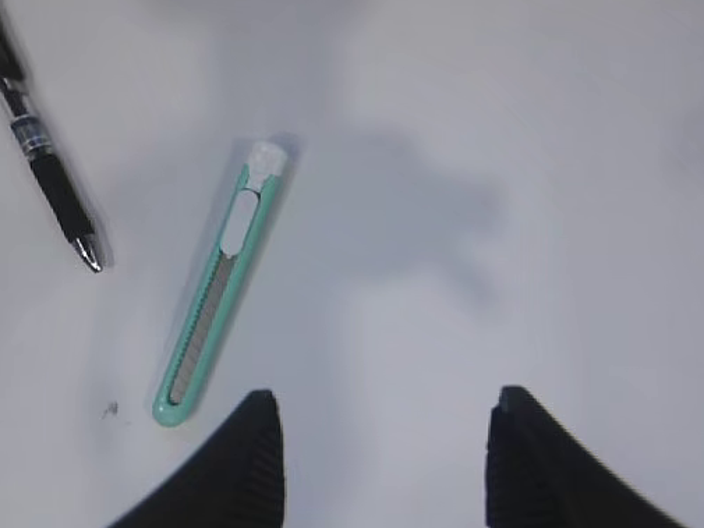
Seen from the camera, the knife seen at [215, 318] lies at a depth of 12 in.
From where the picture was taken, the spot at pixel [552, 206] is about 11 in away.
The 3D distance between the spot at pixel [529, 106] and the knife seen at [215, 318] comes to 6 in.
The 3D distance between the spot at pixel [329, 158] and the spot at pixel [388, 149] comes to 1 in.
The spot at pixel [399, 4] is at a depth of 12 in.
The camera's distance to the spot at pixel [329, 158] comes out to 12 in.
